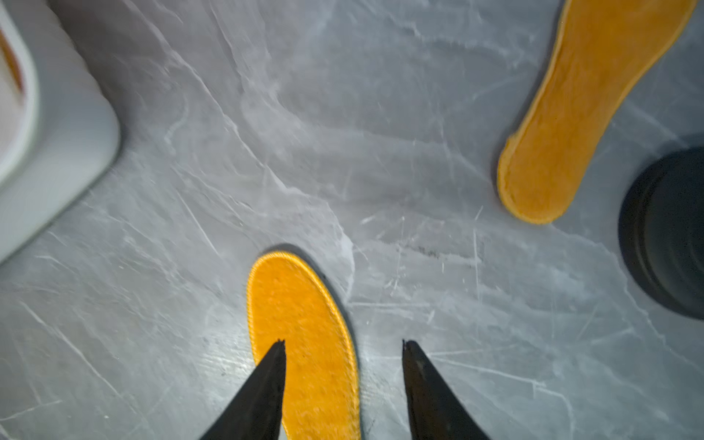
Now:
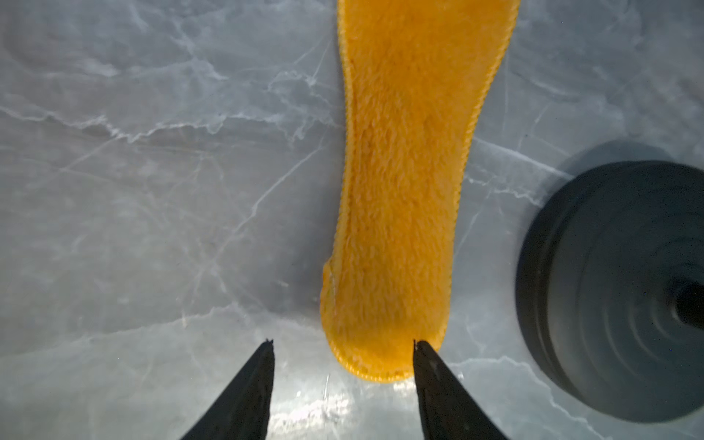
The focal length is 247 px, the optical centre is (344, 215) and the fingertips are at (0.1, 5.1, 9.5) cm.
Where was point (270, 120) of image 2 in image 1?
[501, 52]
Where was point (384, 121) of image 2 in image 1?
[577, 65]
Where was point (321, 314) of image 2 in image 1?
[497, 163]
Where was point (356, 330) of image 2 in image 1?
[518, 177]
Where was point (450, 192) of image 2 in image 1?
[604, 117]
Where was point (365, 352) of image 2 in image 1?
[518, 192]
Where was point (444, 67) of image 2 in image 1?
[624, 47]
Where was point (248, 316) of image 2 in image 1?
[449, 153]
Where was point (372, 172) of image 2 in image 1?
[560, 92]
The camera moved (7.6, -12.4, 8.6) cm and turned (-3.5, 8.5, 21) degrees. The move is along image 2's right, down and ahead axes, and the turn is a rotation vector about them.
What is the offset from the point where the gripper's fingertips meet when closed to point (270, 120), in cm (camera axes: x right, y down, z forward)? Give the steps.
Same point in image 1: (501, 52)
Lens distortion: small
Without the rotation = (501, 52) rotated by (3.5, -8.5, -21) degrees = (392, 2)
Shift in x = 392 - 270 = 122 px
Pixels from centre = 392 - 344 = 48 px
Depth = (focal length × move right - pixels from centre × move ahead) / shift = (247 × 7.6 - 48 × 8.6) / 122 = (1877.2 - 412.8) / 122 = 1464.4 / 122 = 12.0 cm
Right of the camera ≈ -3.6 cm
Down from the camera ≈ -4.3 cm
From the fingertips = (right, down, depth) - fingertips = (-3.6, -4.3, 12.0) - (0.1, 5.1, 9.5) = (-3.7, -9.4, 2.5) cm
Is that point where the fingertips would close? no
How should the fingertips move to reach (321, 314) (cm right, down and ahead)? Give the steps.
Same point in image 1: (497, 163)
Lens distortion: small
Without the rotation = (497, 163) rotated by (3.5, -8.5, -21) degrees = (424, 109)
Shift in y = 109 - 314 = -205 px
Pixels from centre = 109 - 215 = -106 px
Depth = (focal length × move down - pixels from centre × move ahead) / shift = (247 × (-12.4) - (-106) × 8.6) / (-205) = (-3062.8 - (-911.6)) / (-205) = -2151.2 / (-205) = 10.5 cm
Right of the camera ≈ -1.0 cm
Down from the camera ≈ 3.9 cm
From the fingertips = (right, down, depth) - fingertips = (-1.0, 3.9, 10.5) - (0.1, 5.1, 9.5) = (-1.1, -1.2, 1.0) cm
Is that point where the fingertips would close? maybe
